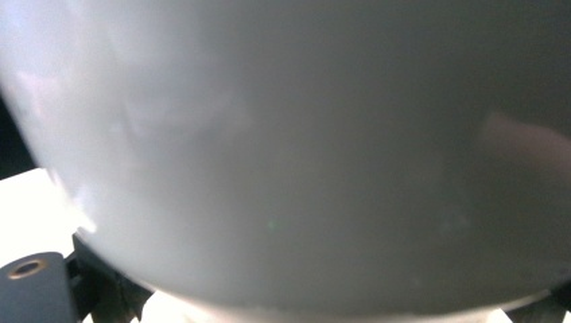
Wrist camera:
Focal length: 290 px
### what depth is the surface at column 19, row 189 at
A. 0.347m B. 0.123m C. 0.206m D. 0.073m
A

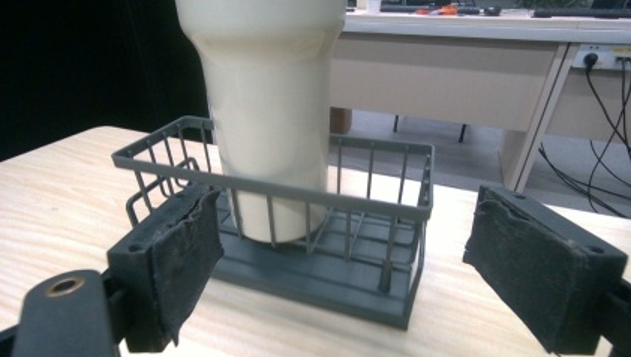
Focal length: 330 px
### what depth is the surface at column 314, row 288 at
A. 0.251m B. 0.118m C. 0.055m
A

